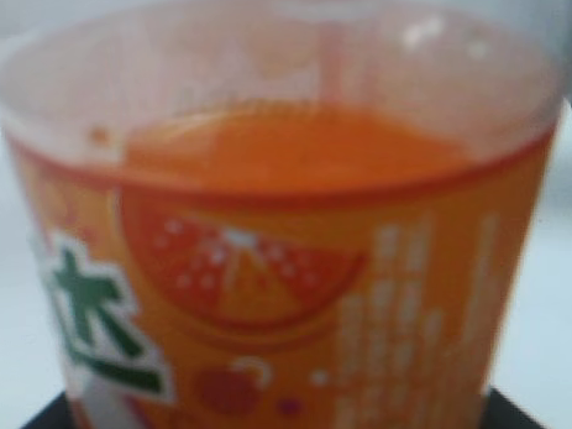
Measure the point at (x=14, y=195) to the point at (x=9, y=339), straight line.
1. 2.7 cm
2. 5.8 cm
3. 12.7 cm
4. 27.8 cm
3. 12.7 cm
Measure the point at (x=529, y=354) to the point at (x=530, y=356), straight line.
0.1 cm
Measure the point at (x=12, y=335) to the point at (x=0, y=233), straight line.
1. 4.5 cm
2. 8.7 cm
2. 8.7 cm
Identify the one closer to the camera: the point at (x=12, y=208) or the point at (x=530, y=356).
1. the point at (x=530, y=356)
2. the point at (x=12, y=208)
1. the point at (x=530, y=356)
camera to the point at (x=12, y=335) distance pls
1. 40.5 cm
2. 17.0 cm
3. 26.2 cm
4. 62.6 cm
3. 26.2 cm
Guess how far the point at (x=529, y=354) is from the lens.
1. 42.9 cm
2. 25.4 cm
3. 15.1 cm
2. 25.4 cm
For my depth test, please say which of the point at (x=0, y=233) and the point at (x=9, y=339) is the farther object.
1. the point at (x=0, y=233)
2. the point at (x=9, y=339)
1. the point at (x=0, y=233)
